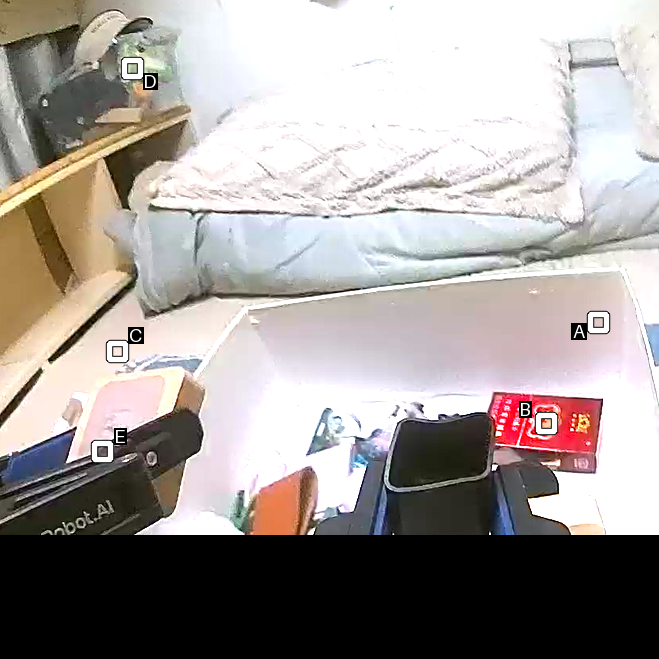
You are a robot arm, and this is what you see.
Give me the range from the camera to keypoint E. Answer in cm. About 13.8 cm
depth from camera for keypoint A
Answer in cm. About 30.9 cm
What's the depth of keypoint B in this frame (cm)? About 30.8 cm
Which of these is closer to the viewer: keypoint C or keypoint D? Keypoint C
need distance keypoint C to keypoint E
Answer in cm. About 67.5 cm
